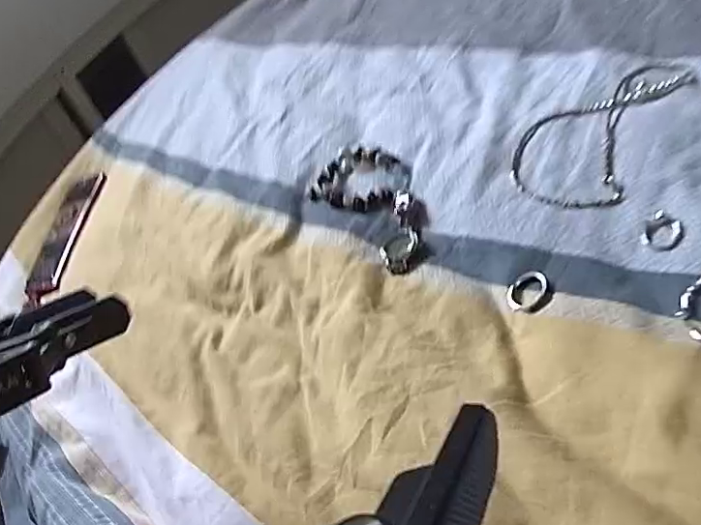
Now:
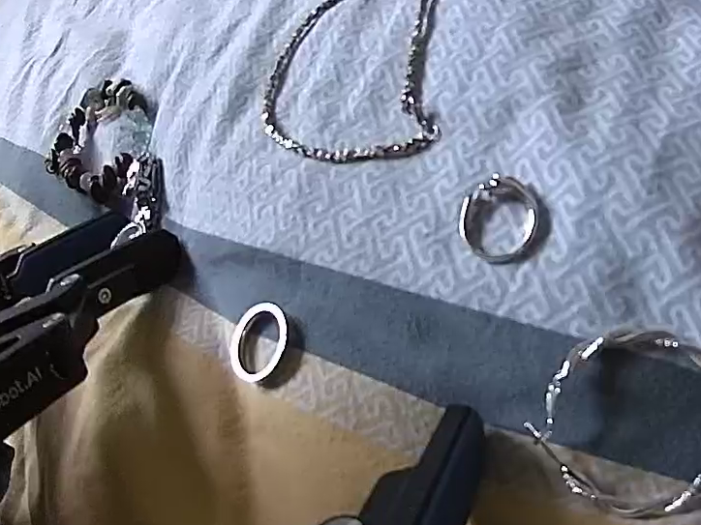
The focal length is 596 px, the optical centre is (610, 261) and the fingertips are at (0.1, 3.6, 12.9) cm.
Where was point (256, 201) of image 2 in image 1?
[517, 223]
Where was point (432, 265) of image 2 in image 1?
[629, 254]
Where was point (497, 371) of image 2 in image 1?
[659, 293]
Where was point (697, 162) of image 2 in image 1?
out of view
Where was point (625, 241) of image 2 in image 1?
out of view
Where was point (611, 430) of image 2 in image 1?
out of view
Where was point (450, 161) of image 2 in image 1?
[634, 208]
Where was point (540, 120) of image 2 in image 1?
[679, 191]
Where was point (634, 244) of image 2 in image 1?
out of view
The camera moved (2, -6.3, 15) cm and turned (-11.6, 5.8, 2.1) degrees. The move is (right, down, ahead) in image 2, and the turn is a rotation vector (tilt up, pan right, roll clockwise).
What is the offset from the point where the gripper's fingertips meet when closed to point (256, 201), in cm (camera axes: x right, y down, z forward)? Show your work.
In image 1: (517, 223)
Lens distortion: too large to triangulate
Depth: about 15.3 cm
Right of the camera: about -10.5 cm
Down from the camera: about -1.8 cm
From the fingertips = (right, down, depth) - fingertips = (-10.5, -1.8, 15.3) - (0.1, 3.6, 12.9) = (-10.6, -5.4, 2.4) cm
Between the fingers? no
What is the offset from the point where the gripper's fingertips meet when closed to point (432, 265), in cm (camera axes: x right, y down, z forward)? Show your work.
In image 1: (629, 254)
Lens distortion: small
Corrected for the turn = (629, 254) rotated by (11.6, -5.8, -2.1) degrees = (566, 132)
Disparity in x = 566 - 432 = 134 px
Pixels from centre = 566 - 610 = -44 px
Depth = (focal length * move right - pixels from centre * move ahead) / disparity = (596 * 2 - (-44) * 15) / 134 = (1192 - (-660)) / 134 = 1852 / 134 = 13.8 cm
Right of the camera: about -4.3 cm
Down from the camera: about 0.1 cm
From the fingertips = (right, down, depth) - fingertips = (-4.3, 0.1, 13.8) - (0.1, 3.6, 12.9) = (-4.4, -3.5, 0.9) cm
Between the fingers? no
